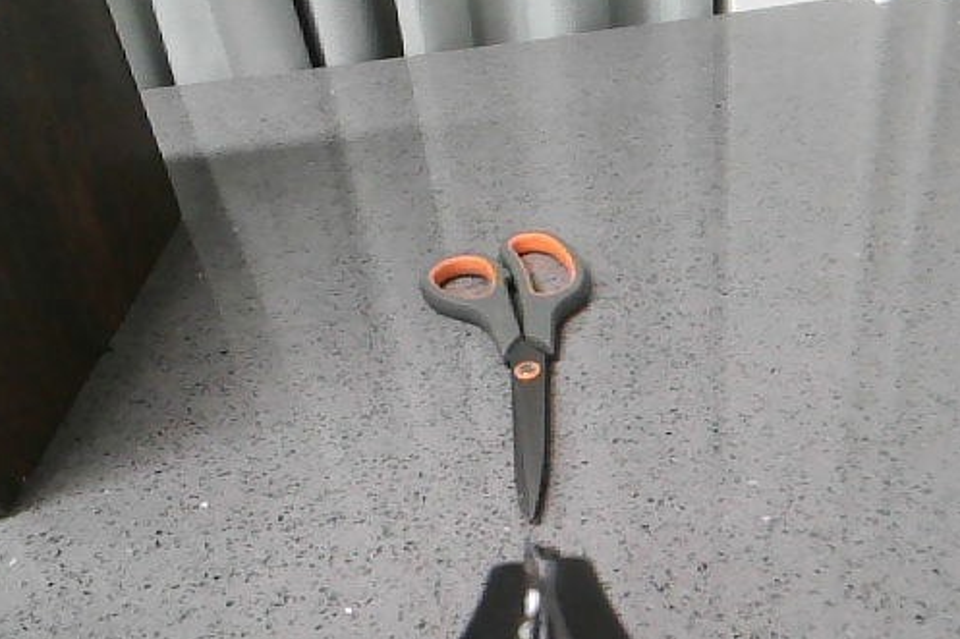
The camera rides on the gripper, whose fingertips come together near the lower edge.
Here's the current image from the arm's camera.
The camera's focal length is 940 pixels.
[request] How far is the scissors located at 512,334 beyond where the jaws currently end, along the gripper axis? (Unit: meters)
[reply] 0.288 meters
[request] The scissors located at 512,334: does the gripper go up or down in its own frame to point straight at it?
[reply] down
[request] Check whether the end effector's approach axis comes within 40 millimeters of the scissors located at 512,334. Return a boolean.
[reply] false
